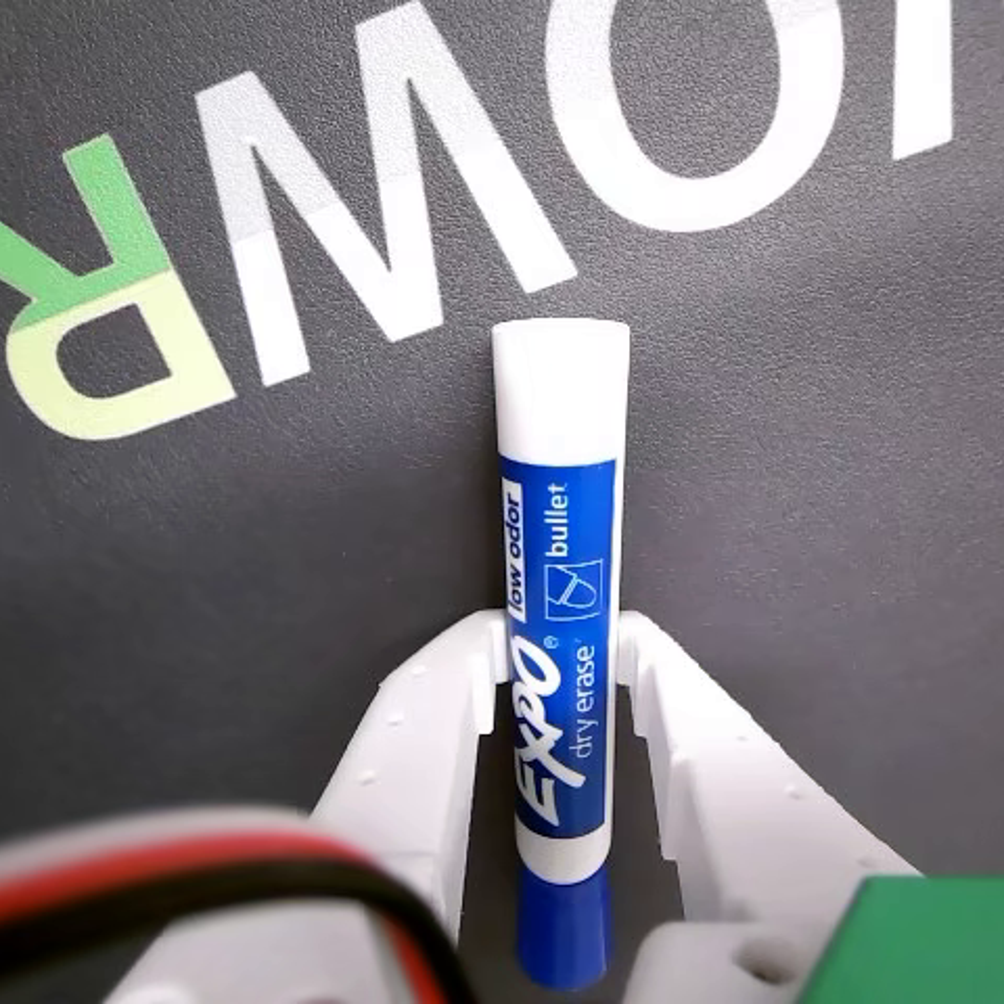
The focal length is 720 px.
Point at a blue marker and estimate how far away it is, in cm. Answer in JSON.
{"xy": [561, 371], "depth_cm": 9.4}
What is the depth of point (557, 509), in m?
0.101
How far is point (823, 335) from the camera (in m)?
0.108
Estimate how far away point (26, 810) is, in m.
0.144
